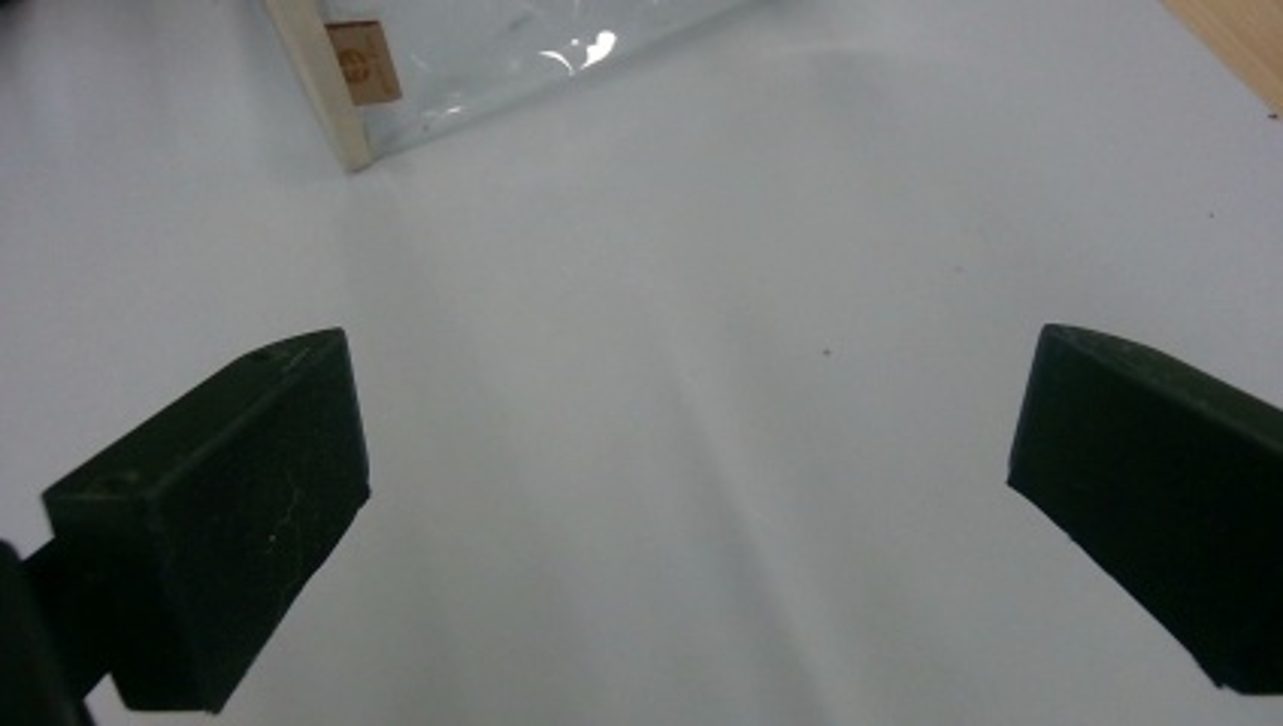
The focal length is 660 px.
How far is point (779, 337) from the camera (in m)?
0.229
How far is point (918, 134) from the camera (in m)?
0.256
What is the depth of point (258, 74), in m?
0.280
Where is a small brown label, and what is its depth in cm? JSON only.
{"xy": [358, 40], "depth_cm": 21.7}
